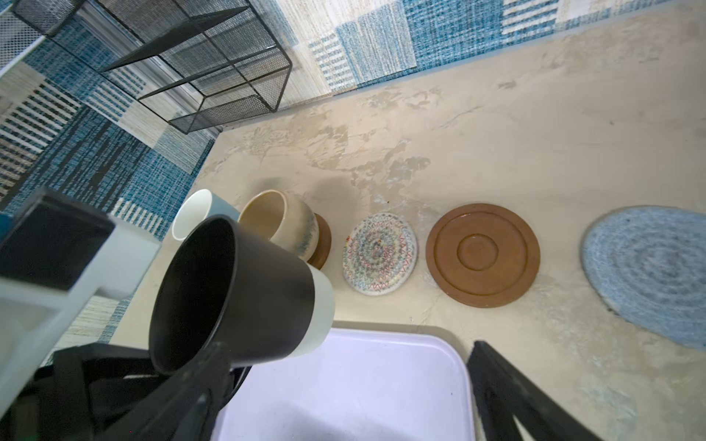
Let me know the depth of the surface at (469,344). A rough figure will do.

25 cm

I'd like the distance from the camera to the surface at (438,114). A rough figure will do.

40 cm

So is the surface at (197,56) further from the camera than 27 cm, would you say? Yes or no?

yes

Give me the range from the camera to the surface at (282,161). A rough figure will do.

54 cm

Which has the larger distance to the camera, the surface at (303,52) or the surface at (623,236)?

the surface at (303,52)

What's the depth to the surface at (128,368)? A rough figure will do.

14 cm

